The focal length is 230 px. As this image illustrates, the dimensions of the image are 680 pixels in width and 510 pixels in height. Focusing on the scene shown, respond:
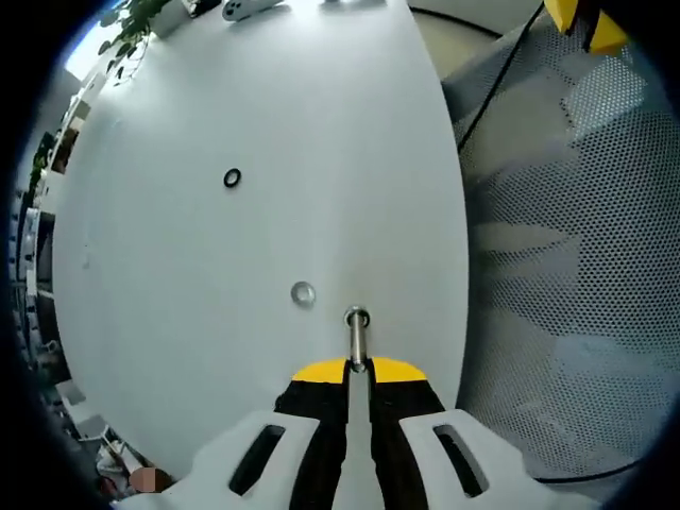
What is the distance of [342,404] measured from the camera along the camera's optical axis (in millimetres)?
69

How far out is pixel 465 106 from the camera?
0.177 m

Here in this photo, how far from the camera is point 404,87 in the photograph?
0.601ft

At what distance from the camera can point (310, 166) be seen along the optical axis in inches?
7.08

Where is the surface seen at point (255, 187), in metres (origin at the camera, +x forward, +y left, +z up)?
(0.179, 0.088, 0.063)

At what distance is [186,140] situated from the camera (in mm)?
181

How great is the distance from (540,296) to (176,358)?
14.04 inches

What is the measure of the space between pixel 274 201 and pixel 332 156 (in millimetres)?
63

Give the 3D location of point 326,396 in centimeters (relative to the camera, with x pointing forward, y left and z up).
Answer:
(7.1, 1.0, -5.1)

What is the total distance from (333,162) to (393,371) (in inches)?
6.48

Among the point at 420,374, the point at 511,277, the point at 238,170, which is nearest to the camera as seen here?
the point at 420,374

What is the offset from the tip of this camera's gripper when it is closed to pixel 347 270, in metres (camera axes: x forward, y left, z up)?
(0.053, 0.003, 0.041)

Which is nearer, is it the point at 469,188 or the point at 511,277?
the point at 511,277

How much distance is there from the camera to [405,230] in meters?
0.179

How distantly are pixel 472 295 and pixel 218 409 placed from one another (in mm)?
297

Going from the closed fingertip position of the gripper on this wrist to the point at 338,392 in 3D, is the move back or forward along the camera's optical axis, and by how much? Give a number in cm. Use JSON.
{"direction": "back", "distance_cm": 5.0}

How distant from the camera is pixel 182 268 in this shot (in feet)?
0.580

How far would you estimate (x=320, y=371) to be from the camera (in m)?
0.090

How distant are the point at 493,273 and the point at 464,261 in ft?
0.106

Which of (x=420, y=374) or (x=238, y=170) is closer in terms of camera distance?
(x=420, y=374)

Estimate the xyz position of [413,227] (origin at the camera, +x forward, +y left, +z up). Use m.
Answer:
(0.179, -0.048, 0.025)

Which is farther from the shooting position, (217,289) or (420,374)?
(217,289)

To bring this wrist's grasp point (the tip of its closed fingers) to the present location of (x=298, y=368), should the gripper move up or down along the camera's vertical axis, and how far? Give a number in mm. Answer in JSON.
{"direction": "down", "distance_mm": 45}

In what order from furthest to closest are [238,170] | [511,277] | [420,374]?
[238,170]
[511,277]
[420,374]

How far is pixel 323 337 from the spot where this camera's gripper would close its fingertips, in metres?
0.058

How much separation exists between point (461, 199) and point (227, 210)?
0.211 metres

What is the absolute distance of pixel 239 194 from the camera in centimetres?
17.9
